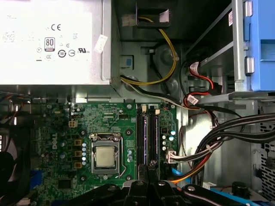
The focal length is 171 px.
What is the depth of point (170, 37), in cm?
27.2
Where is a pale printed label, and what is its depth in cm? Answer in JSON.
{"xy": [48, 38], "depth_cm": 14.2}
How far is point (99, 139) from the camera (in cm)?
27.9
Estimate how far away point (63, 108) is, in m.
0.280
